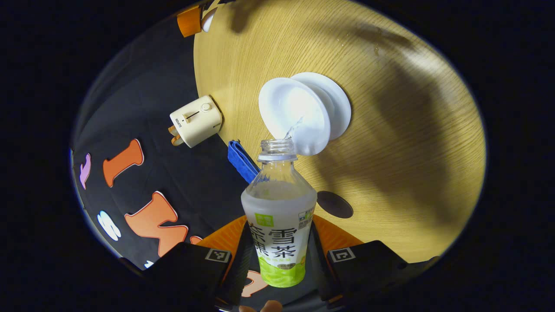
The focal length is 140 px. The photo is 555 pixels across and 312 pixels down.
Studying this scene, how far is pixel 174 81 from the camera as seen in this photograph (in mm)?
493

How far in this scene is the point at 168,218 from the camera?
1.187 feet

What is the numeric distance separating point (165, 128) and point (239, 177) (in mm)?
445

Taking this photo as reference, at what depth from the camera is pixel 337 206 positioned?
23.0 centimetres

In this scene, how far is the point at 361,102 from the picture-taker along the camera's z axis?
3.91 inches

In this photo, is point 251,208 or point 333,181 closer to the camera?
point 251,208

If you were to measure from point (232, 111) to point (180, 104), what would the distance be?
48.9 centimetres

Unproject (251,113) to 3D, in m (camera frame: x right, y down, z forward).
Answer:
(-0.054, -0.102, 0.262)

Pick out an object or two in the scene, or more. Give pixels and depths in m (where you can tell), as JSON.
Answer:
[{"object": "dark coaster", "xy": [334, 203], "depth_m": 0.231}, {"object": "open teacup", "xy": [295, 115]}, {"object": "water bottle", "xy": [280, 216]}]

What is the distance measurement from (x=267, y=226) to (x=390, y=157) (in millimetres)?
134

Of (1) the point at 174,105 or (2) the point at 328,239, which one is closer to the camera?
(2) the point at 328,239

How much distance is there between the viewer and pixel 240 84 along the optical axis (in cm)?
22.1

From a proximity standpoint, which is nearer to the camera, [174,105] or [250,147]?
[250,147]

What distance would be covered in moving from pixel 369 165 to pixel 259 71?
20.5 centimetres

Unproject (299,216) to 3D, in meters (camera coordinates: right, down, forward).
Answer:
(0.015, 0.046, 0.089)

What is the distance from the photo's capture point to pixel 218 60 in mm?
218

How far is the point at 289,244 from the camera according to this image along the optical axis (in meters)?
0.09

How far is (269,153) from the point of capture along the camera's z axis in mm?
103
